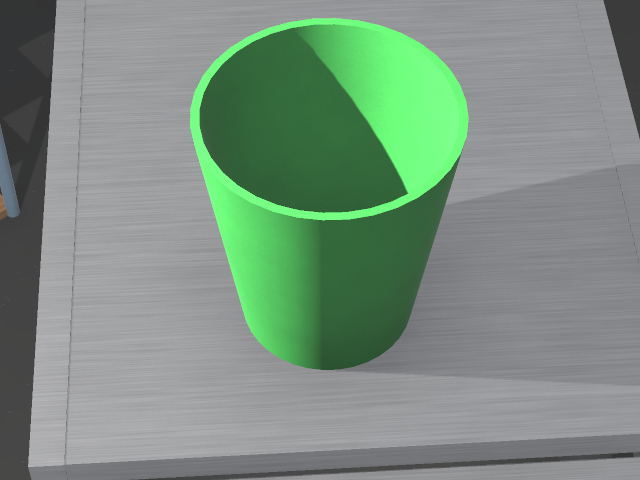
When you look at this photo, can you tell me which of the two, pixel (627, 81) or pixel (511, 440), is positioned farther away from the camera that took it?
Pixel (627, 81)
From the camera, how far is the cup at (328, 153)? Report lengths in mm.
573 millimeters
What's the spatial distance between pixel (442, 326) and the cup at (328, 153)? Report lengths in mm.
76 millimeters
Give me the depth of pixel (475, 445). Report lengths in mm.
548 millimeters
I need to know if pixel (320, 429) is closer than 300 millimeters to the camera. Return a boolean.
False
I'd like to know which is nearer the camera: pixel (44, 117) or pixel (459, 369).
Pixel (459, 369)
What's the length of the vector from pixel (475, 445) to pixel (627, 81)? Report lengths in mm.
2259 millimeters
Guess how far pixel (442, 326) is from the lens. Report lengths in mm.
578 millimeters
